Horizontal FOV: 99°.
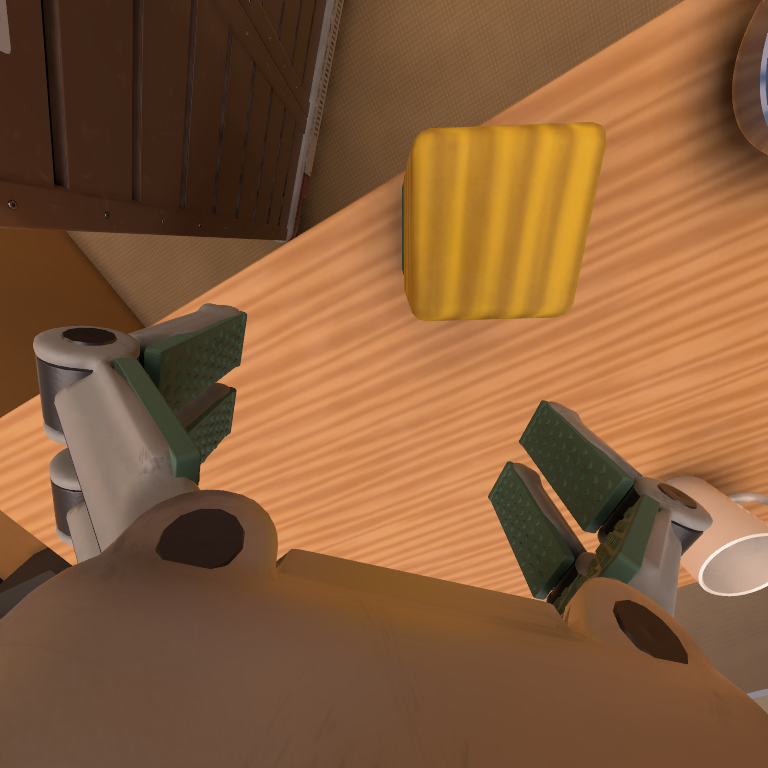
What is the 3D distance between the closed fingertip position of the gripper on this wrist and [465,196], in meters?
0.098

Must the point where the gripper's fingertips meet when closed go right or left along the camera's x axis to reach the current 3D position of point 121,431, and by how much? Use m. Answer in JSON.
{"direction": "left", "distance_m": 0.040}

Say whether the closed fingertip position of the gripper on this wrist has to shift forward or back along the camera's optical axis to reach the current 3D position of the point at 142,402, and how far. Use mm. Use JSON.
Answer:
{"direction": "back", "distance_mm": 75}

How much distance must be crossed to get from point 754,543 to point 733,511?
6.3cm

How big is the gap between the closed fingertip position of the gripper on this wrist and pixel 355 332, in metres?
0.205

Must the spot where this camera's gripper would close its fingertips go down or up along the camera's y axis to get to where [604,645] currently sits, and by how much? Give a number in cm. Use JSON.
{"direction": "down", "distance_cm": 1.8}

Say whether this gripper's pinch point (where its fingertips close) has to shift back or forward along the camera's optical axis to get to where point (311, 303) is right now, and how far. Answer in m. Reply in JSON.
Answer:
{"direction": "forward", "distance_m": 0.182}

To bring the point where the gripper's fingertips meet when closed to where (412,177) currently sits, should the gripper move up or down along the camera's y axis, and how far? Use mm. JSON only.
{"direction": "up", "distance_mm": 101}

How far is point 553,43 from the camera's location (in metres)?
0.797

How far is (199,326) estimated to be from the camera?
88 mm

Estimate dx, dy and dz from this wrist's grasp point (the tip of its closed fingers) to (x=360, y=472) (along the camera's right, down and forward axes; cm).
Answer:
(-2.8, 9.3, 26.0)

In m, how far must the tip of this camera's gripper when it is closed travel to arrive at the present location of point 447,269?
0.074

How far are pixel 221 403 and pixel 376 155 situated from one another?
994mm

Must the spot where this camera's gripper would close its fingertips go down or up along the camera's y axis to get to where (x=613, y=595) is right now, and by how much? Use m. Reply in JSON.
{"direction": "down", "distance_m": 0.017}

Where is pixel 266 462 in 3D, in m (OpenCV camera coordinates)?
(-0.138, 0.092, 0.381)

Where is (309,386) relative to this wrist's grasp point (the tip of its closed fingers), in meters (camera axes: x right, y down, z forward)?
(-0.078, -0.010, 0.215)

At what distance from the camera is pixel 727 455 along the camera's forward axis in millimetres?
383

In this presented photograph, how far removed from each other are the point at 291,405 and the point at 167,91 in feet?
1.054

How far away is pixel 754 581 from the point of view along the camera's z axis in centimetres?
34.4

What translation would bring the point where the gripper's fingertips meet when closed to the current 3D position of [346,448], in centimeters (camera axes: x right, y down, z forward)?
(-4.3, 6.2, 24.6)
